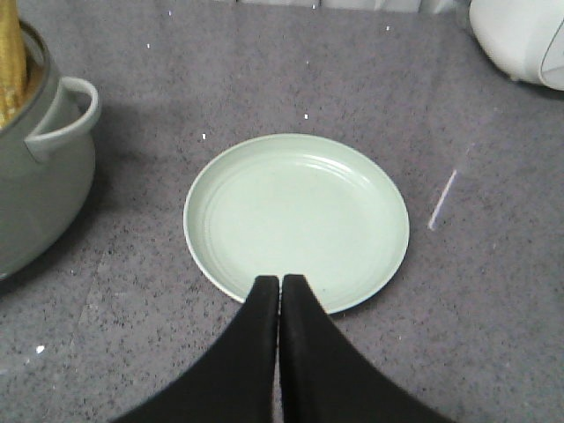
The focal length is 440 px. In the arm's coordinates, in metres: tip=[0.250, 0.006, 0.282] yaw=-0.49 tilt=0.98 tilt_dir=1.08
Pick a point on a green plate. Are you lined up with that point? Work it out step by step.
Green plate: pixel (300, 203)
Spot straight below the gripper: below the picture
Offset right in the picture ≈ 0.023 m
Offset up in the picture ≈ 0.189 m
Picture right, in the arm's axes = (cos(yaw), sin(yaw)) = (cos(-0.49), sin(-0.49)) = (0.882, -0.471)
Picture up, in the arm's axes = (-sin(yaw), cos(yaw)) = (0.471, 0.882)
Move = offset right × picture right + offset up × picture up = 0.023 × (0.882, -0.471) + 0.189 × (0.471, 0.882) = (0.109, 0.156) m
Goal = tip + move = (0.250, 0.006) + (0.109, 0.156) = (0.359, 0.162) m
Distance to move = √(0.109² + 0.156²) = 0.190 m
Lined up (within 0.02 m)? 0.190 ≥ 0.02, so no
